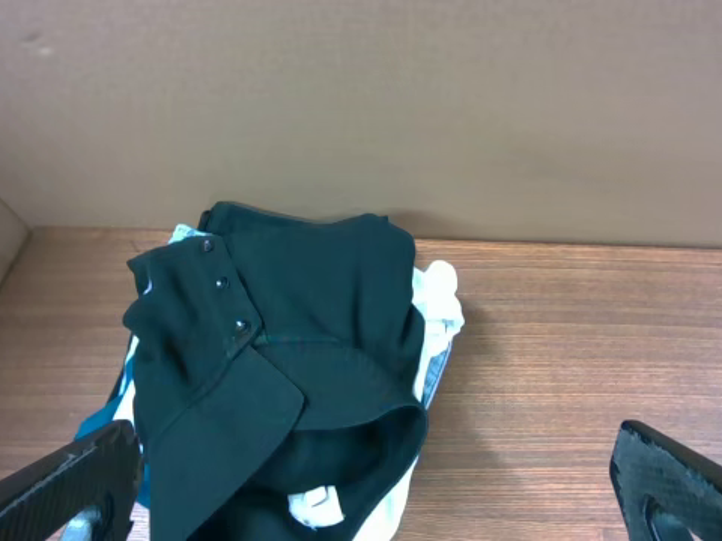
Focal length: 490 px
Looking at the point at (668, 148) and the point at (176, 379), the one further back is the point at (668, 148).
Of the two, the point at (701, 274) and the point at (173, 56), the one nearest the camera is the point at (173, 56).
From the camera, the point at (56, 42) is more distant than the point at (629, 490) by twenty-eight centimetres.
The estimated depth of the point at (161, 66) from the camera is thirty-eight centimetres.
